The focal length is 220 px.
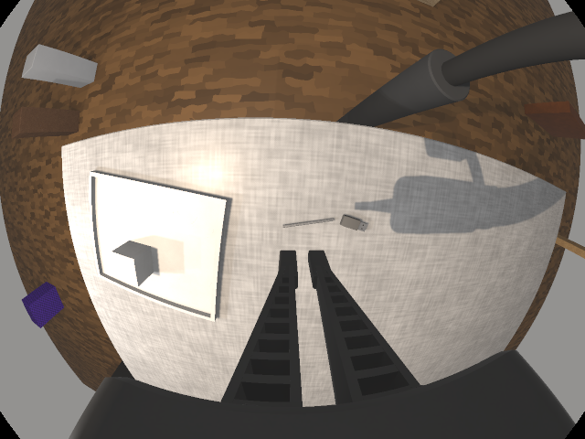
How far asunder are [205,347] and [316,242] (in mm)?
323

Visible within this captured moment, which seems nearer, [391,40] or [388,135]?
[388,135]

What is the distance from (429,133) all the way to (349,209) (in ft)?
3.900

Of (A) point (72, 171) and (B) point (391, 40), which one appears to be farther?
(B) point (391, 40)

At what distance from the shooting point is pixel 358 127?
26.4 centimetres

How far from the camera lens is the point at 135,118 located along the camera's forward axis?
1024 mm

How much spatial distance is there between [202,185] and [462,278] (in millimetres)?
502

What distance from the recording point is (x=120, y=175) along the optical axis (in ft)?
0.906

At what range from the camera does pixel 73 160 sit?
263 mm

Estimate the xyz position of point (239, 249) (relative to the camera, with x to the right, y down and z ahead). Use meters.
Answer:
(-0.078, 0.044, 0.311)

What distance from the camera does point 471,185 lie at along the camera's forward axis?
0.928ft

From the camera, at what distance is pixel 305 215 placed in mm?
297

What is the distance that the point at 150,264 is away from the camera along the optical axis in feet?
1.011

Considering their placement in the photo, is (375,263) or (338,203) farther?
(375,263)

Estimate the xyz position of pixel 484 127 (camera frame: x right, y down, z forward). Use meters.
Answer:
(1.384, -0.661, 1.029)

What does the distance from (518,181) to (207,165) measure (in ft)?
1.966

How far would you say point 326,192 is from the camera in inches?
11.35
